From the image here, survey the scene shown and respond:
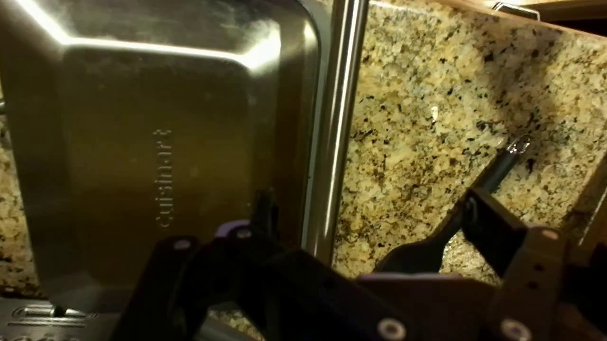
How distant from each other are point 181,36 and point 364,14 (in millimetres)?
123

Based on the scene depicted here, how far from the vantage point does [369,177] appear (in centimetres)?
44.7

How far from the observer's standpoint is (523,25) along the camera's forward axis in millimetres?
400

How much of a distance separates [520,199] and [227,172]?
417 millimetres

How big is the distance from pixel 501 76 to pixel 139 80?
0.396 meters

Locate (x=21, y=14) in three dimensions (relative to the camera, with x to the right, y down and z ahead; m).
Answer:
(-0.178, -0.098, 0.217)

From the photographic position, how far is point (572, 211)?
0.497m

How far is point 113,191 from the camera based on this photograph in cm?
25.9

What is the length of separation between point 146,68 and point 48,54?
0.059 metres

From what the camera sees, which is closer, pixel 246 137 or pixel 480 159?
pixel 246 137

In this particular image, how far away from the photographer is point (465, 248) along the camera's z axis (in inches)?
19.61

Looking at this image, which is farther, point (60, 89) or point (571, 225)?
point (571, 225)

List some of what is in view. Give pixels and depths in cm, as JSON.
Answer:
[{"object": "lid", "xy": [119, 142], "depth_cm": 24.6}, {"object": "bar", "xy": [334, 142], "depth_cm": 21.0}, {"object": "black utensil", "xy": [419, 253], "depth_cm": 48.5}]

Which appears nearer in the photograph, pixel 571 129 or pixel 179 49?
pixel 179 49

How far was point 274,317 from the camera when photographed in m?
0.100

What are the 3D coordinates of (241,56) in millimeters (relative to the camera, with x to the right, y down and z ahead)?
(-45, -81, 243)

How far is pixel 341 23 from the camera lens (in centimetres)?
19.2

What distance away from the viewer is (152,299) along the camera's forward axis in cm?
8.5
